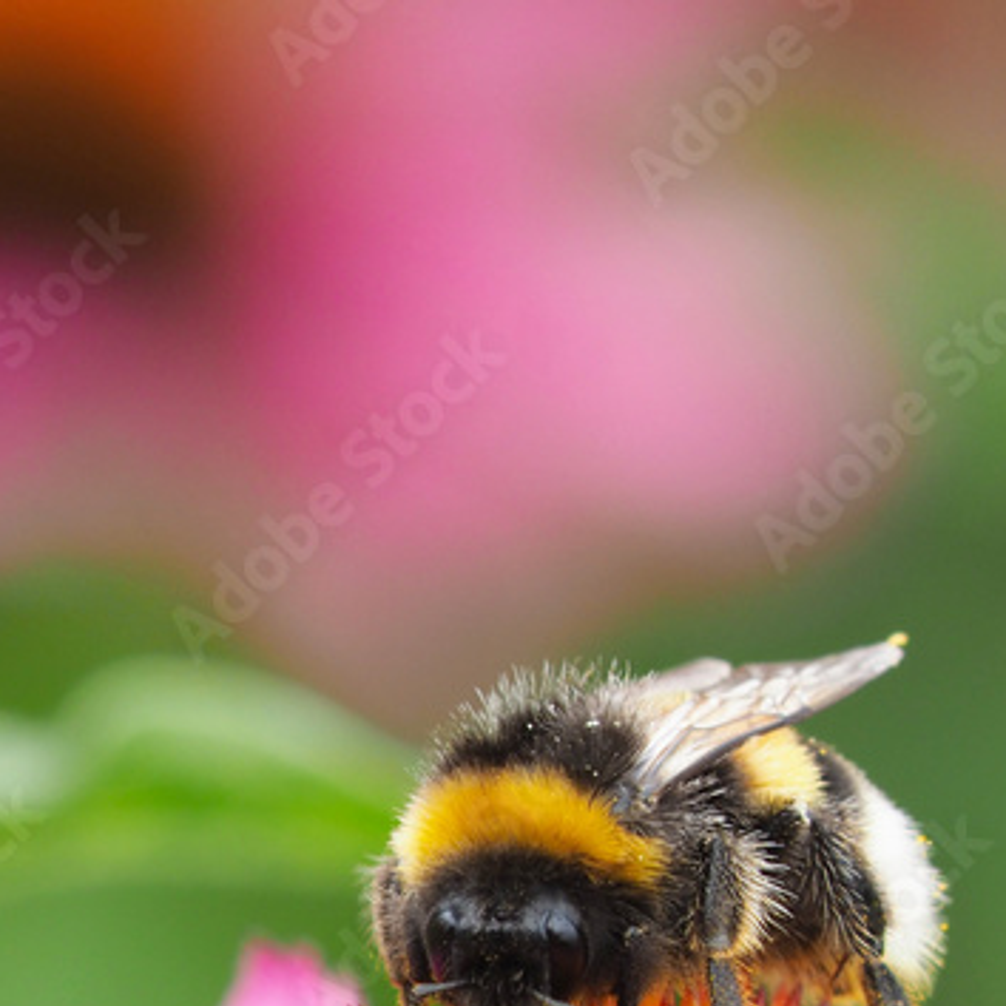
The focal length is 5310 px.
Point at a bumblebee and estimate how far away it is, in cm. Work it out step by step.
Pixel: (660, 859)
Edges: (370, 876), (927, 859)
Span in pixels = sqrt((927 - 370)^2 + (876 - 859)^2) = 557 px
Real span ≈ 1.6 cm
Depth = focal length * real span / span in pixels = 5310 * 1.6 / 557 = 15.3 cm
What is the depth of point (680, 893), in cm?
15.5
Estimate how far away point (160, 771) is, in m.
0.174
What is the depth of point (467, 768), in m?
0.158
